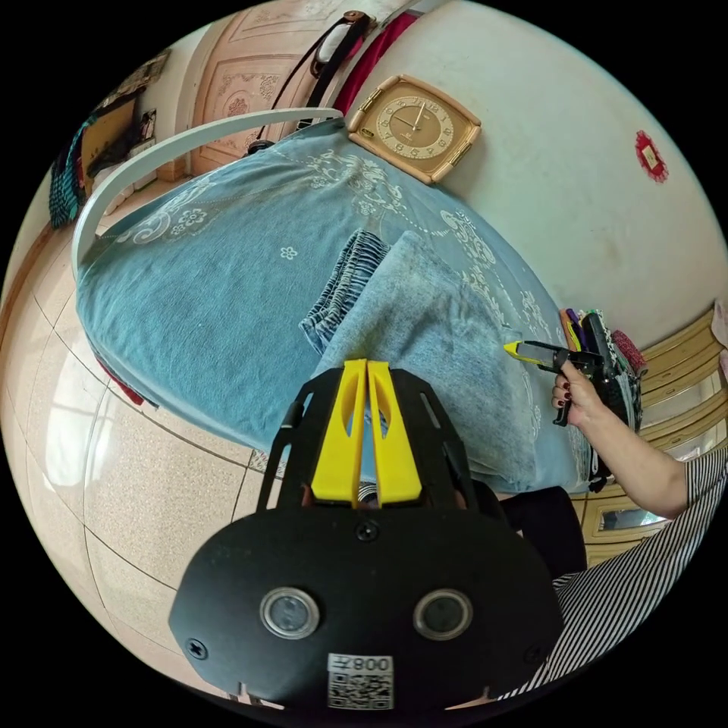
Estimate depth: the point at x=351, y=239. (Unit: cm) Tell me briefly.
Along the camera's viewing axis, the point at x=351, y=239 is 27.8cm out.
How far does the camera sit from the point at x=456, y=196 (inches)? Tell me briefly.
Measured from the camera, the point at x=456, y=196 is 28.5in away.
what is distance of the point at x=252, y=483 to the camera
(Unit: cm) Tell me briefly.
Looking through the camera, the point at x=252, y=483 is about 66.8cm away.
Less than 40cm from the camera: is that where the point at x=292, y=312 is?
Yes
